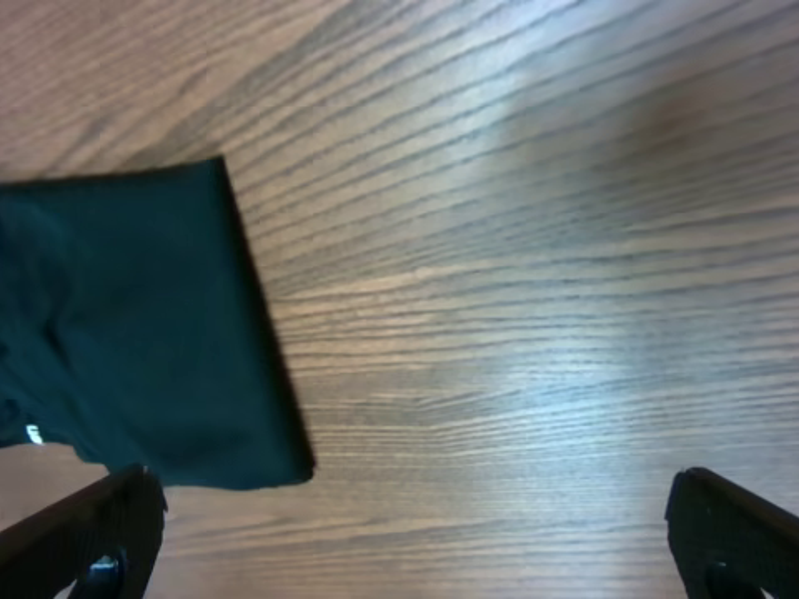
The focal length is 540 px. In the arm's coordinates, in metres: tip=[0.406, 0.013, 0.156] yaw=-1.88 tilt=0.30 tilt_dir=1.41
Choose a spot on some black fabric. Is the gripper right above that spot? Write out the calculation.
Black fabric: at (80, 323)
Spot straight below the gripper: (529, 214)
Offset right in the image ≈ -0.273 m
Offset up in the image ≈ -0.098 m
Image right, in the arm's axes = (cos(yaw), sin(yaw)) = (cos(-1.88), sin(-1.88)) = (-0.304, -0.953)
Image up, in the arm's axes = (-sin(yaw), cos(yaw)) = (0.953, -0.304)
Move = offset right · image right + offset up · image up = -0.273 · (-0.304, -0.953) + (-0.098) · (0.953, -0.304) = (-0.010, 0.290) m
Goal = tip + move = (0.406, 0.013) + (-0.010, 0.290) = (0.396, 0.303) m
Distance to move = √((-0.010)² + 0.290²) = 0.290 m
Lined up (within 0.02 m)? 0.290 ≥ 0.02, so no
